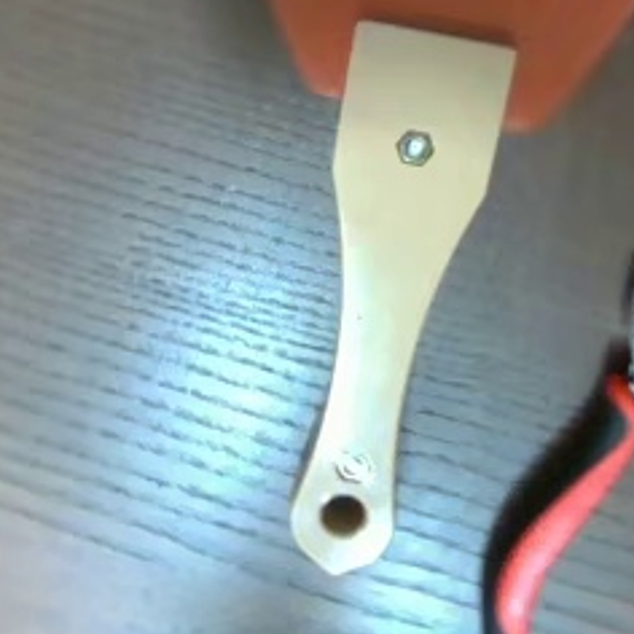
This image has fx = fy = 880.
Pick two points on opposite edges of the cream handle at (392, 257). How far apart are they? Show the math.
True span ≈ 12.5 cm
Edges: (330, 570), (437, 35)
Span in pixels = √((437 − 330)² + (570 − 35)²) = 546 px
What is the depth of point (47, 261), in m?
0.20
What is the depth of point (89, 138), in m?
0.20
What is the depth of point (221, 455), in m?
0.22
